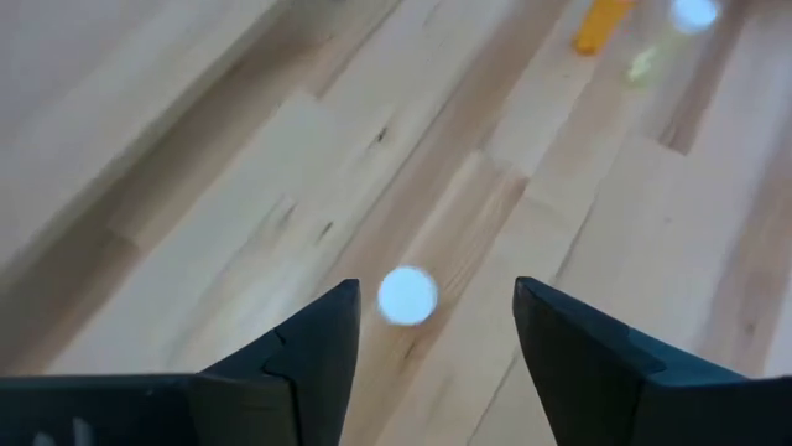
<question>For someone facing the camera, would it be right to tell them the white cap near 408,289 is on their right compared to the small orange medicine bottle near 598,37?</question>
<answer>yes</answer>
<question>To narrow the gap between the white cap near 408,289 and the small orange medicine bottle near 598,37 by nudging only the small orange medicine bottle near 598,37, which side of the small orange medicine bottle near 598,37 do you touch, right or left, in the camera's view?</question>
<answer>right</answer>
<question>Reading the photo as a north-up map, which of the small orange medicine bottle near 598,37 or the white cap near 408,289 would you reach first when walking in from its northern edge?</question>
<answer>the small orange medicine bottle</answer>
